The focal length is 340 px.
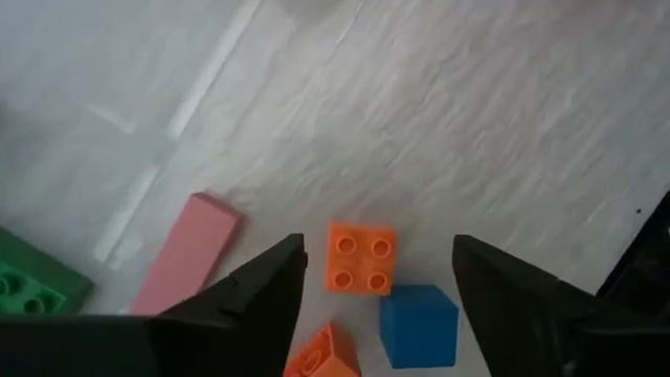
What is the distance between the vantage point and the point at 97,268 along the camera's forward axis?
17.1 cm

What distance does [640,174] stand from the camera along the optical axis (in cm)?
19.2

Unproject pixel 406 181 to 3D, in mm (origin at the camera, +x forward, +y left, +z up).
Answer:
(181, -37, 6)

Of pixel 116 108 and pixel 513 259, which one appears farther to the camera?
pixel 116 108

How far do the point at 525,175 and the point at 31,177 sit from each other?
254 millimetres

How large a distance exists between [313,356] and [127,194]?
0.123 meters

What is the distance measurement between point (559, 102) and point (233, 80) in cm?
17.5

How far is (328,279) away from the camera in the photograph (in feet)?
0.517

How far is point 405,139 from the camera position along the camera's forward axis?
179mm

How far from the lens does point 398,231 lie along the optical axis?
0.183 m

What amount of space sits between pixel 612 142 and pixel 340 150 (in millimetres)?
154

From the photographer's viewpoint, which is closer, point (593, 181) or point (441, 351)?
point (441, 351)

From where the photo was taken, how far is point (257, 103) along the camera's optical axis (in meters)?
0.171

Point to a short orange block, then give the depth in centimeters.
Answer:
(361, 258), 15.8 centimeters

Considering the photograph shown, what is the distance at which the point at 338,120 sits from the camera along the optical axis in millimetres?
175

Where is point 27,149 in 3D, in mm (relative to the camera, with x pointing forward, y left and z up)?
(163, 150, 21)

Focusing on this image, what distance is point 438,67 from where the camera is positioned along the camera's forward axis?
0.581 feet

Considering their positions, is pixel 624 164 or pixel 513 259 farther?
pixel 624 164
